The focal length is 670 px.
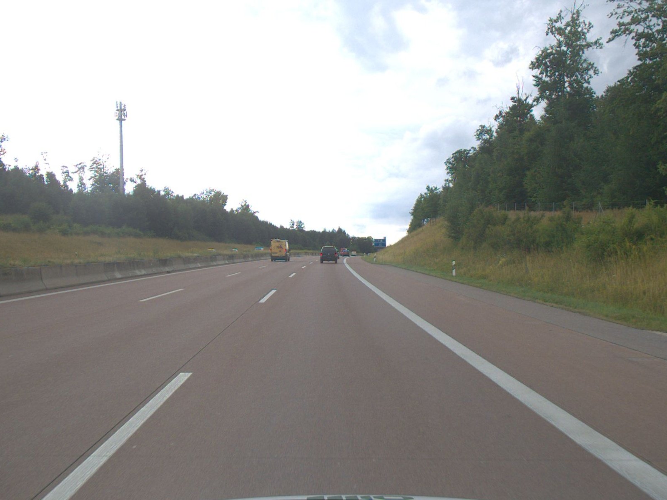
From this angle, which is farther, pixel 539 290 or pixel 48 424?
pixel 539 290

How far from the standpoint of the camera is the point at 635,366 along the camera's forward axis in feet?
29.8

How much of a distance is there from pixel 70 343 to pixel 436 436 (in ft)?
23.7

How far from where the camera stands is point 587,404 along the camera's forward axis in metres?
6.82

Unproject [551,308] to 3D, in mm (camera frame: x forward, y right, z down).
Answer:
(18122, 5834, 1487)

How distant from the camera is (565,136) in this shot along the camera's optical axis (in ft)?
215

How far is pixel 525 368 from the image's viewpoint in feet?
29.1

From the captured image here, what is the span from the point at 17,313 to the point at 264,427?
1166 centimetres

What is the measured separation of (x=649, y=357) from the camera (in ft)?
32.5

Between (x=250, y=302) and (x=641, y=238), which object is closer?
(x=250, y=302)

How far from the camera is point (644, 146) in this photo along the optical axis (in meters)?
52.0

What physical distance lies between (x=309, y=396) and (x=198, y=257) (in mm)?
47896

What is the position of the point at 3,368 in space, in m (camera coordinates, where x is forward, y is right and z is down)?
(8.49, -4.18, 1.44)

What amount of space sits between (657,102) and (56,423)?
48994 mm

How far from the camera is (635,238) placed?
25860 mm

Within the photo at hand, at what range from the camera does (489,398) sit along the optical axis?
7.06 m

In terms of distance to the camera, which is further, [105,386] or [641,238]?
[641,238]

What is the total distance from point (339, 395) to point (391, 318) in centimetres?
828

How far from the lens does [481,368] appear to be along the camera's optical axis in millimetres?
8873

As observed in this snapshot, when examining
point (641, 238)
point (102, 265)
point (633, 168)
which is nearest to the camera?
point (641, 238)

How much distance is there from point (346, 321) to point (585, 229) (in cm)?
1832

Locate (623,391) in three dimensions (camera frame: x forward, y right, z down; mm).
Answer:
(7446, 3188, 1488)

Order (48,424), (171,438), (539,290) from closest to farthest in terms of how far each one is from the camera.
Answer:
(171,438)
(48,424)
(539,290)
